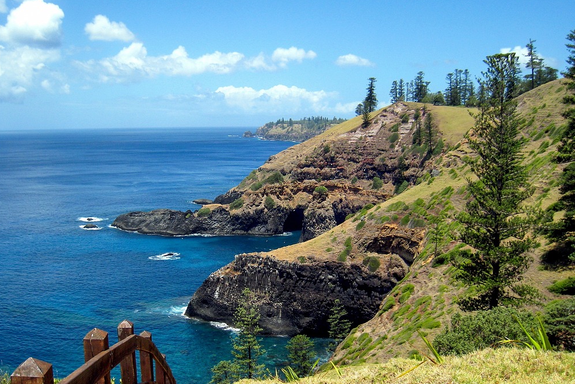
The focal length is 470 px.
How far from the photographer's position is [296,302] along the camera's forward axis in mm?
56473

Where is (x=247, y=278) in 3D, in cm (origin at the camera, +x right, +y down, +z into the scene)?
(-505, 1089, 5823)

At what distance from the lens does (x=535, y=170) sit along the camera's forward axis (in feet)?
165

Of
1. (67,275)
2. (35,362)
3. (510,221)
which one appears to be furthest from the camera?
(67,275)

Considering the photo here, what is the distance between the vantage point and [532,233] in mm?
37547

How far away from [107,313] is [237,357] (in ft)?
68.9

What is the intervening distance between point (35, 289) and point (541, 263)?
58.8m

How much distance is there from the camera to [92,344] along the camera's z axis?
558cm

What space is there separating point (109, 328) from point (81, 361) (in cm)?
572

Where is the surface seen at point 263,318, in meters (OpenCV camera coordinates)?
(-2.97, 15.37, 55.95)

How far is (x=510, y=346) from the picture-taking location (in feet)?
38.7

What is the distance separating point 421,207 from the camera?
207 ft

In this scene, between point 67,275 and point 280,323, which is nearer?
point 280,323

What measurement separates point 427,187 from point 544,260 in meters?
33.5

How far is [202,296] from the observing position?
2253 inches

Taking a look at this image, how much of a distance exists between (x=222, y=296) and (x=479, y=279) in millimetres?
33928

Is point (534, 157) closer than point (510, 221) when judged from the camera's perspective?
No

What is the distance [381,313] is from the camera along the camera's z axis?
150 feet

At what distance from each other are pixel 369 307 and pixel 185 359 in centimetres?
2336

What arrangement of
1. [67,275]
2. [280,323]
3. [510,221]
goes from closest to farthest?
[510,221], [280,323], [67,275]

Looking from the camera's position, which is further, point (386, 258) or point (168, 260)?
point (168, 260)

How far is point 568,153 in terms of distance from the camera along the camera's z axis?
115 feet

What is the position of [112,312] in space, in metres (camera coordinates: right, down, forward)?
(-21.04, 14.51, 54.31)
